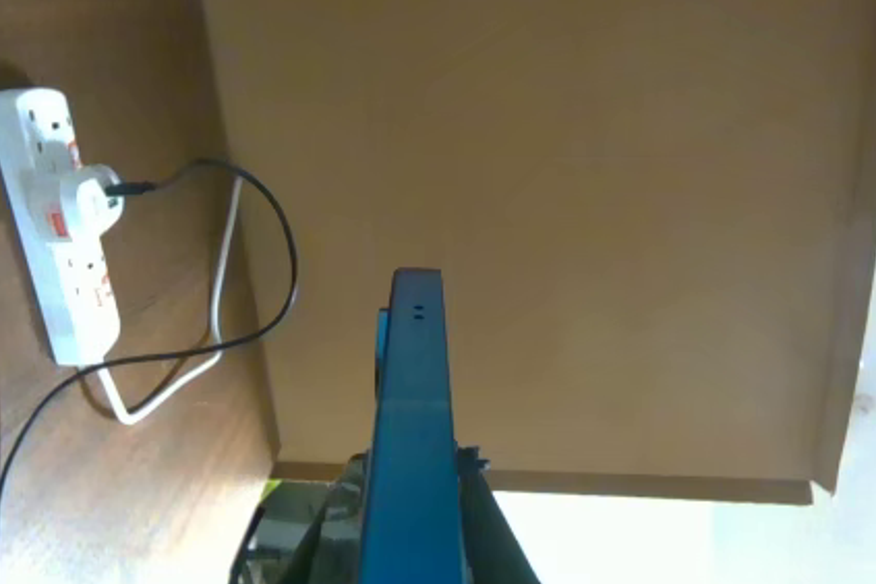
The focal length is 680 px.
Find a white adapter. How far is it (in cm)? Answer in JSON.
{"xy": [63, 208], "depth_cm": 44.8}
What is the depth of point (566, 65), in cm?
76.7
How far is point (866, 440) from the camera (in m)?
2.493
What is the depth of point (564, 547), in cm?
283.9
